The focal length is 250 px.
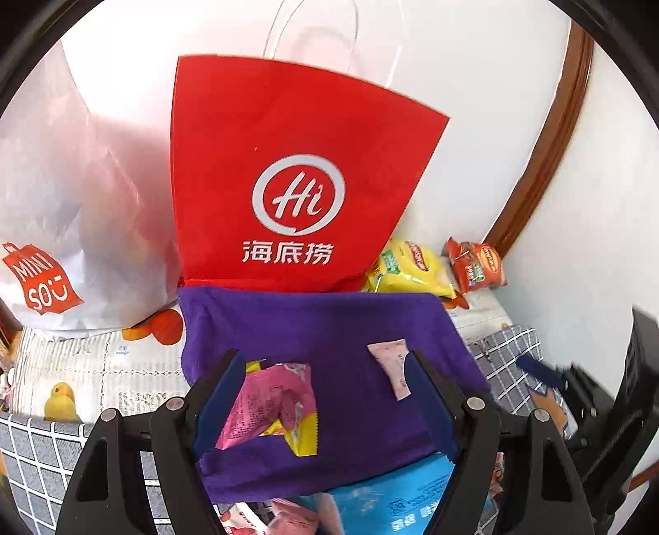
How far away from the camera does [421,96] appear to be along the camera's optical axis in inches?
10.63

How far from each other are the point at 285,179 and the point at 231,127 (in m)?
0.07

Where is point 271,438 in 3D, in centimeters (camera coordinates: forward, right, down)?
(20.1, -5.0, 14.2)

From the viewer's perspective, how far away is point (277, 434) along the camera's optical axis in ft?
0.68

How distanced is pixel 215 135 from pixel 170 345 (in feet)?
0.72

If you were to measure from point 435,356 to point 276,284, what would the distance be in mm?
234

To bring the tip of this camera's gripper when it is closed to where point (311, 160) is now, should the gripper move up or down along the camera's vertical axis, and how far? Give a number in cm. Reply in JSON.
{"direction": "up", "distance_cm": 13.8}

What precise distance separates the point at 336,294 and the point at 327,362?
0.09 metres

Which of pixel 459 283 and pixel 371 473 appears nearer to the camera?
pixel 371 473

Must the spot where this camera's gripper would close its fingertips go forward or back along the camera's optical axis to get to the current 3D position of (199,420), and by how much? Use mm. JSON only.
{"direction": "back", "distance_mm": 66}

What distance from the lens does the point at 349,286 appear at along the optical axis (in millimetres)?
326

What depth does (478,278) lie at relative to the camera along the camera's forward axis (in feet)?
1.54

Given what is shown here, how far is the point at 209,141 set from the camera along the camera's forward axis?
15.1cm

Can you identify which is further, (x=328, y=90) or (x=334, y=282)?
(x=334, y=282)

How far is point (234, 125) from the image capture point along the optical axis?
0.487 feet

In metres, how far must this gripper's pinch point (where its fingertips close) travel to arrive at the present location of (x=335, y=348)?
0.17

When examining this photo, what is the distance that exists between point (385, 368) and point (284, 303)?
0.14m

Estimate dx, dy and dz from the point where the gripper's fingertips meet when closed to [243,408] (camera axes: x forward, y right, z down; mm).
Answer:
(37, -61, 57)

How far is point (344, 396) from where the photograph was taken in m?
0.26

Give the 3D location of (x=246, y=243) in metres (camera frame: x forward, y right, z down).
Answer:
(0.239, -0.077, -0.042)

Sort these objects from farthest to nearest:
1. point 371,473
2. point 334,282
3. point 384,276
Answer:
point 384,276 → point 334,282 → point 371,473

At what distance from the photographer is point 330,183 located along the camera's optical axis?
213 millimetres

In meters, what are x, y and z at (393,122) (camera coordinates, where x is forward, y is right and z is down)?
(0.174, 0.058, -0.137)

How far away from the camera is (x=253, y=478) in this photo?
0.503ft

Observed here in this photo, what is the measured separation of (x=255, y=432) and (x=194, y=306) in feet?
0.47

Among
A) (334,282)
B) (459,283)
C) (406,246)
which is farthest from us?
(459,283)

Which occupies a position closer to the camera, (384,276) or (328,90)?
(328,90)
